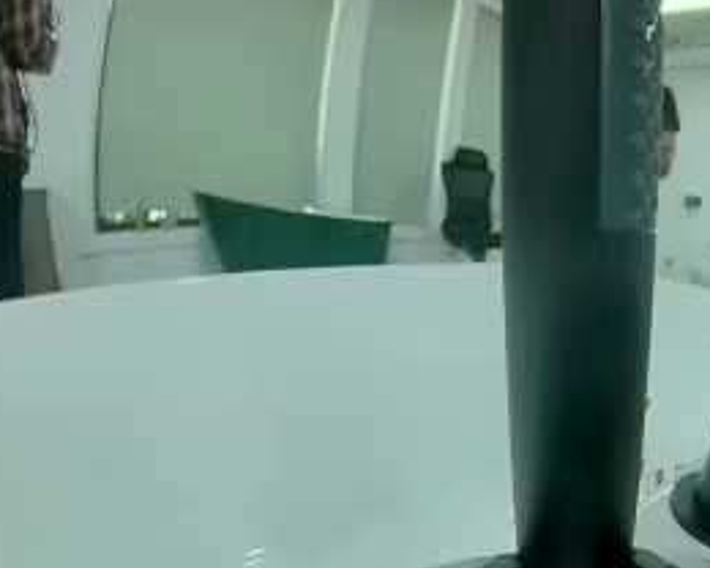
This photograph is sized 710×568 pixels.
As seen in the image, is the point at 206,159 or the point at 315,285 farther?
the point at 206,159

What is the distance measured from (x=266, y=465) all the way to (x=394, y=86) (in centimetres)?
325.5

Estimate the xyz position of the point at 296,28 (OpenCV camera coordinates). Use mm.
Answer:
(-541, -1814, 3027)

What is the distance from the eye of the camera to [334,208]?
330.4 centimetres

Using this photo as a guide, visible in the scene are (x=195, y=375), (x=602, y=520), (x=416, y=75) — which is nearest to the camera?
(x=602, y=520)

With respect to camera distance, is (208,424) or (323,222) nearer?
(208,424)

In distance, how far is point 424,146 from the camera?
11.544 feet

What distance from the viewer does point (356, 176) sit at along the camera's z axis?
11.091 ft

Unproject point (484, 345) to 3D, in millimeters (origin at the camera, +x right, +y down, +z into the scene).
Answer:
(248, 120, 787)

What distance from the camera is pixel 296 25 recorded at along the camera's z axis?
302.0 cm

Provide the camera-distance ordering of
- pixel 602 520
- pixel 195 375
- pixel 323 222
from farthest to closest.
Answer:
pixel 323 222 > pixel 195 375 > pixel 602 520

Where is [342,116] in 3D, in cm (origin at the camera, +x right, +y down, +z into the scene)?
(-14.4, -123.8, 320.1)

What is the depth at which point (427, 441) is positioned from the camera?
29.02 inches

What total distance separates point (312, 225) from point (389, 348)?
1949mm

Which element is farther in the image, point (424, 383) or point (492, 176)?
point (492, 176)

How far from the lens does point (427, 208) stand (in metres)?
3.656

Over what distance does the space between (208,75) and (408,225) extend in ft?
6.107

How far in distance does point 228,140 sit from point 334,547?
2927 mm

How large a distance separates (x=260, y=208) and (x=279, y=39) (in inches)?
55.39

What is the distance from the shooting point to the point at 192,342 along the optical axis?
0.635 metres

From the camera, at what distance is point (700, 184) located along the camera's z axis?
3097 millimetres

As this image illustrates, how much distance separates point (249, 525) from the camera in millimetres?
649

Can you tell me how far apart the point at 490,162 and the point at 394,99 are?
104.7 centimetres
